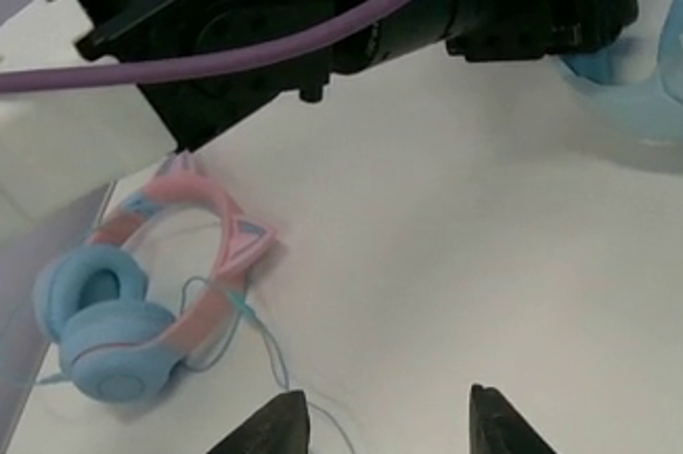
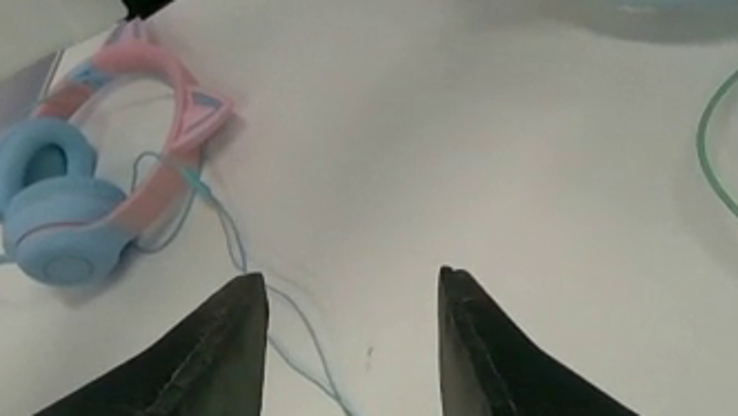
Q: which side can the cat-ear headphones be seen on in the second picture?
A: left
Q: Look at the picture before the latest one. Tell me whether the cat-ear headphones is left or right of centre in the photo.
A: left
